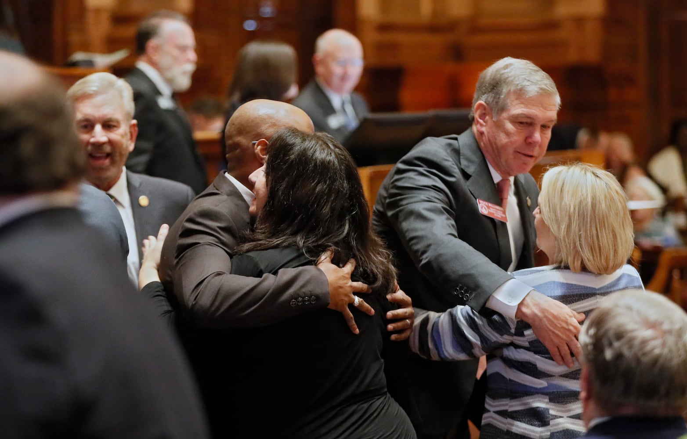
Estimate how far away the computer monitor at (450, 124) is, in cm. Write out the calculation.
Endpoints: (428, 124), (471, 121)
Real span ≈ 19.9 cm
Span in pixels = √((471 - 428)² + (124 - 121)²) = 43 px
Focal length ≈ 1550 px
Depth = focal length · real span / span in pixels = 1550 · 19.9 / 43 = 717.3 cm
